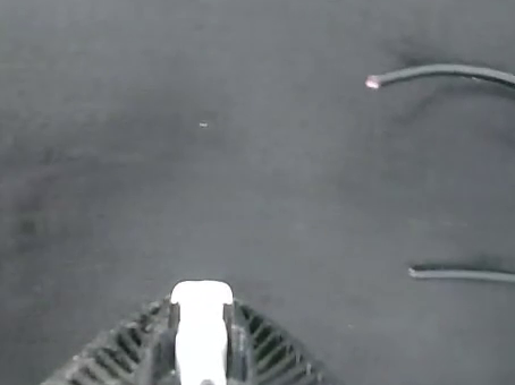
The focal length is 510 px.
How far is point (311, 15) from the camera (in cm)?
19.5
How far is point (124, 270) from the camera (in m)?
0.218
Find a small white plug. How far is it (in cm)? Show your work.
Position in the image: (203, 345)
Endpoints: (175, 349), (228, 349)
Span in the image = 228 − 175 = 53 px
Physical span ≈ 1.2 cm
Distance from the camera = focal length × physical span ÷ span in the image = 510 × 1.2 ÷ 53 = 11.5 cm
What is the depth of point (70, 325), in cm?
22.4
